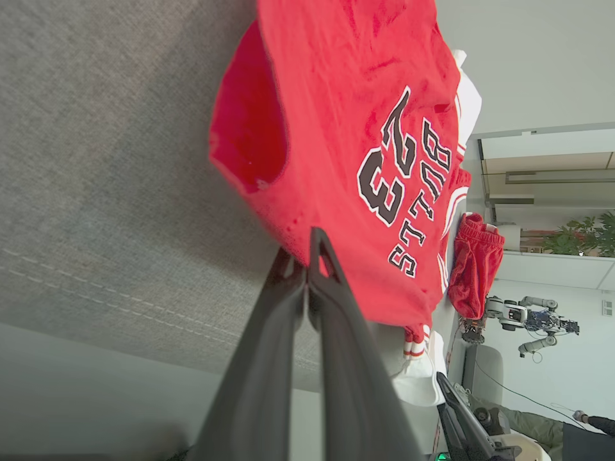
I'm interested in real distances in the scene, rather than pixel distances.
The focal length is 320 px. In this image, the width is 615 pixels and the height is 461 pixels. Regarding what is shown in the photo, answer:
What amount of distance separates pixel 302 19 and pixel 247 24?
0.095ft

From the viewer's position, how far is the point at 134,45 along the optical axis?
10.0cm

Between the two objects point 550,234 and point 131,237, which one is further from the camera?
point 550,234

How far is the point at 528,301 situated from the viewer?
2.649 m

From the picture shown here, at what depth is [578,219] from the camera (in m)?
3.432

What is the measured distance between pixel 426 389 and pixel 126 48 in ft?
1.123

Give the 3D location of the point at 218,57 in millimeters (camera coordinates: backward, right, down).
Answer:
(-122, -36, -71)

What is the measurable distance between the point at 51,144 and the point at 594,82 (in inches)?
37.61

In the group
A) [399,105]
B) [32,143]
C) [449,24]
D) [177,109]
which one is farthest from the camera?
[449,24]

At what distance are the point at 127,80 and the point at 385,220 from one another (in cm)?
20.4

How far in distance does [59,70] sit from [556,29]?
0.838 metres

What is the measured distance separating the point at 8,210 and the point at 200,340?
0.112 metres

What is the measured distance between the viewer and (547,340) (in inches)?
104.85

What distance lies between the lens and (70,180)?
0.101m

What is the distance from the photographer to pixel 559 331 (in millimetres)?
2532

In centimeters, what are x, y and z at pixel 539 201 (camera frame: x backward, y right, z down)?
(-342.2, 253.0, -31.8)

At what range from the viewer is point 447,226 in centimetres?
38.5

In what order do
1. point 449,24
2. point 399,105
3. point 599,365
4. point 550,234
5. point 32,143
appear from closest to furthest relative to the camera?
point 32,143, point 399,105, point 449,24, point 599,365, point 550,234

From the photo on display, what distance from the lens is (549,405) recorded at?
2.649m

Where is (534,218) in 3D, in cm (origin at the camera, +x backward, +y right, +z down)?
(-365.6, 263.7, -14.5)

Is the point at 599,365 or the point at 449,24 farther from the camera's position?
the point at 599,365

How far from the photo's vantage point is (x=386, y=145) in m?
0.235

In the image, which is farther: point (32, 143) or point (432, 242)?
point (432, 242)
